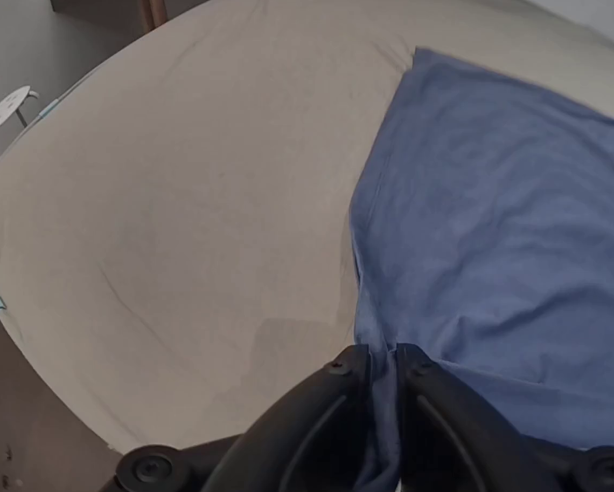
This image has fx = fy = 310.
- the surface at (411,326) z distance from camera (inches): 7.2
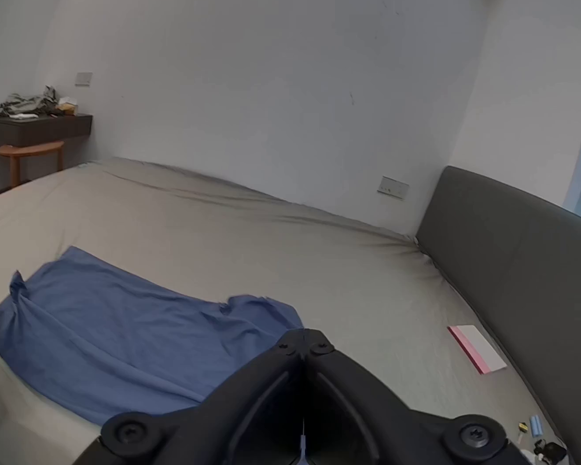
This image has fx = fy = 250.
- the surface at (245,311) z distance from camera (inches): 19.8
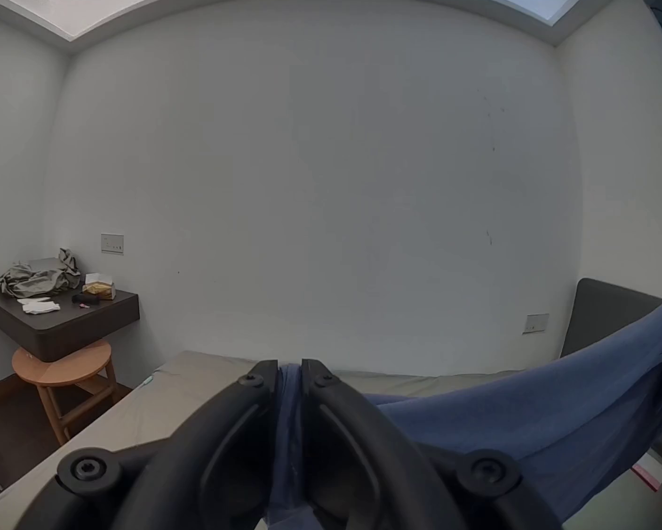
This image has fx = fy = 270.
- the surface at (134,192) z distance from camera (inches): 40.0
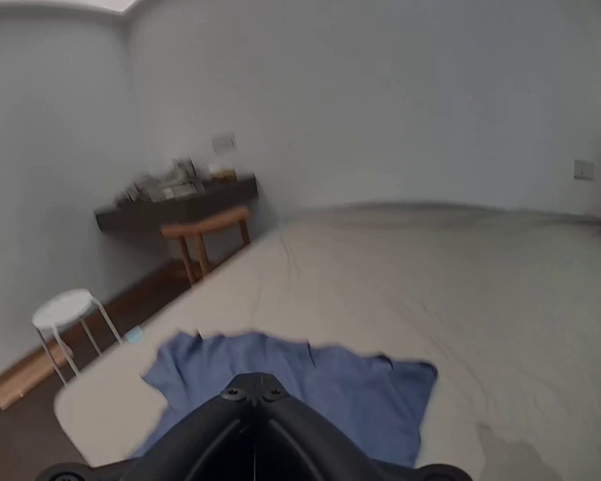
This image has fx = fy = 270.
- the surface at (95,464) z distance from camera (inches): 8.8
